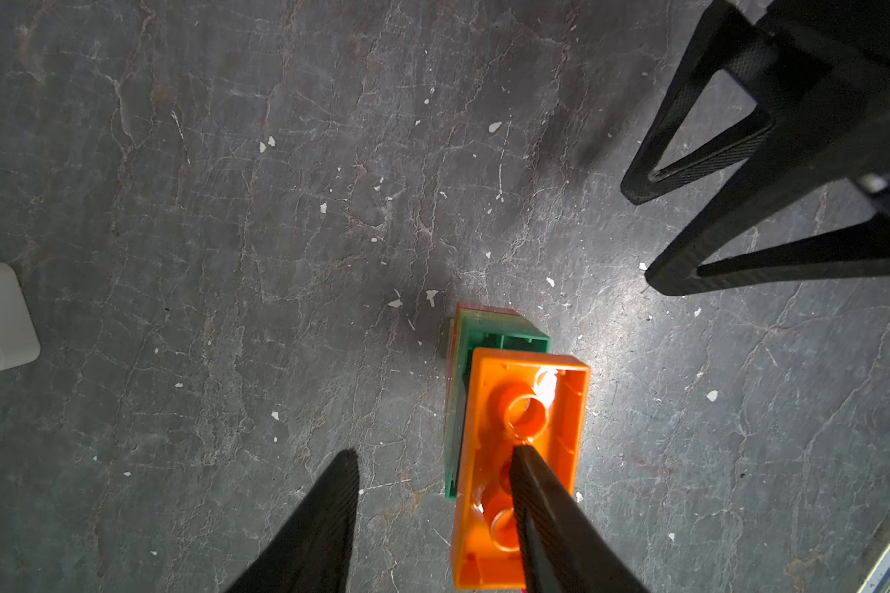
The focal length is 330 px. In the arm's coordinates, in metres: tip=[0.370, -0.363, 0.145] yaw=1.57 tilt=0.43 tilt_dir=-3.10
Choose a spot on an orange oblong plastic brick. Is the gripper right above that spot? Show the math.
Orange oblong plastic brick: pixel (526, 388)
Spot straight below the gripper: (438, 354)
Gap right in the picture ≈ 0.026 m
Gap up in the picture ≈ 0.023 m, after correcting for the viewing angle (in raw pixels, the point is below the landing spot)
Picture right, in the arm's axes = (cos(yaw), sin(yaw)) = (cos(1.57), sin(1.57)) = (0.001, 1.000)
Picture up, in the arm's axes = (-sin(yaw), cos(yaw)) = (-1.000, 0.001)
Move = gap right * picture right + gap up * picture up = 0.026 * (0.001, 1.000) + 0.023 * (-1.000, 0.001) = (-0.023, 0.026) m
Target = tip + move = (0.370, -0.363) + (-0.023, 0.026) = (0.347, -0.337) m
Distance to move = sqrt((-0.023)^2 + 0.026^2) = 0.035 m
Lined up (within 0.02 m)? 0.035 >= 0.02, so no
